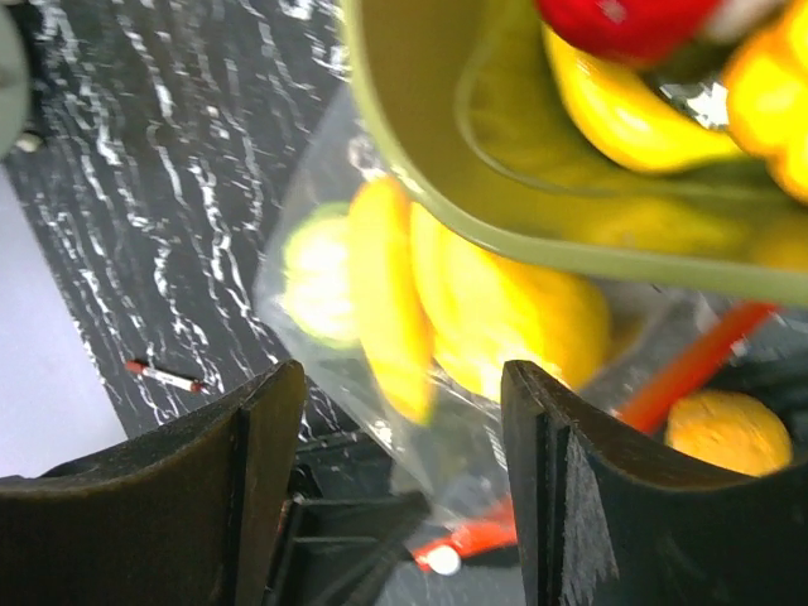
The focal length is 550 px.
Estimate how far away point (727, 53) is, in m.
0.227
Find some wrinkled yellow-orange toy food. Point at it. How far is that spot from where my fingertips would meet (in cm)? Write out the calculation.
Where the fingertips would meet: pixel (400, 371), depth ≈ 14.9 cm
Wrinkled yellow-orange toy food: pixel (726, 429), depth ≈ 26.3 cm
Ahead = object depth - fingertip depth = 26.3 - 14.9 = 11.4 cm
Right of the fingertips ≈ 15.1 cm
Down from the fingertips ≈ 4.2 cm
Straight-line distance = sqrt(ahead^2 + right^2 + down^2) = sqrt(11.4^2 + 15.1^2 + 4.2^2) = 19.4 cm
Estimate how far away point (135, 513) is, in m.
0.061
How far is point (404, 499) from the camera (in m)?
0.302
